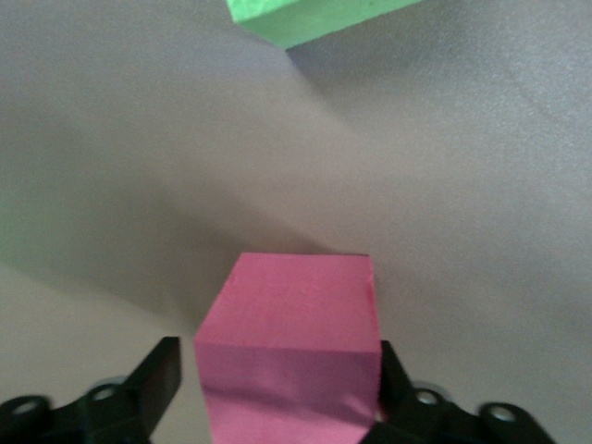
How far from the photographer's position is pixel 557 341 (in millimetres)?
164

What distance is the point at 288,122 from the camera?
0.459 feet

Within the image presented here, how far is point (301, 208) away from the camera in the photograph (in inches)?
6.05

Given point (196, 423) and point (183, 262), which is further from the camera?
point (196, 423)

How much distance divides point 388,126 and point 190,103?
78mm

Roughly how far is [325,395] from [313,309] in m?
0.03

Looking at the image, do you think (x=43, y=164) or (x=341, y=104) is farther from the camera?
(x=43, y=164)

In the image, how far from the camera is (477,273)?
0.512 ft

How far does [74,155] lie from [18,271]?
0.08 meters

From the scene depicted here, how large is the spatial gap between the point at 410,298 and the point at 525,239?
0.177 feet

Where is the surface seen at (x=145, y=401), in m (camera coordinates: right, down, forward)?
(-0.052, 0.060, 0.120)

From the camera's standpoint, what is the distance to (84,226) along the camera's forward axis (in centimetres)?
17.0

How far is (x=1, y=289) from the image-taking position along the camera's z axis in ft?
0.63

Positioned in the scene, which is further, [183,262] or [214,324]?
[183,262]

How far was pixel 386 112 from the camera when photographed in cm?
13.4

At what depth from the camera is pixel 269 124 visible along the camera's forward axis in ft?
0.46

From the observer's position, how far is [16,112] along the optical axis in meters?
0.15

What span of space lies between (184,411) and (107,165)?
0.491 ft

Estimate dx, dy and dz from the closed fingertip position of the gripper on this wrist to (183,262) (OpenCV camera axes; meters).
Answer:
(-0.045, -0.045, 0.007)

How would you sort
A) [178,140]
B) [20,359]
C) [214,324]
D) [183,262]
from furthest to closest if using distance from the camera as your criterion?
[20,359], [183,262], [178,140], [214,324]

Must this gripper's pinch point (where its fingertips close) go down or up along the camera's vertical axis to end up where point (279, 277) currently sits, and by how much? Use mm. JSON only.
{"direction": "up", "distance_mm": 42}

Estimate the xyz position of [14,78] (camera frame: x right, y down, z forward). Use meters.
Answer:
(-0.116, -0.060, 0.146)

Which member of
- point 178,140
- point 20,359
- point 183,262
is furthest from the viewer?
point 20,359

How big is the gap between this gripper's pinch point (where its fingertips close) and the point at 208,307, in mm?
44

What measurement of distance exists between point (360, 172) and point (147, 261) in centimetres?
10.9

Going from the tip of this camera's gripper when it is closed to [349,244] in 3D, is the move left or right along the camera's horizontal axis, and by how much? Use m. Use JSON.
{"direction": "right", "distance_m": 0.032}

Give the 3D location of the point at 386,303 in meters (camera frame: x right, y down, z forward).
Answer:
(0.041, 0.036, 0.168)
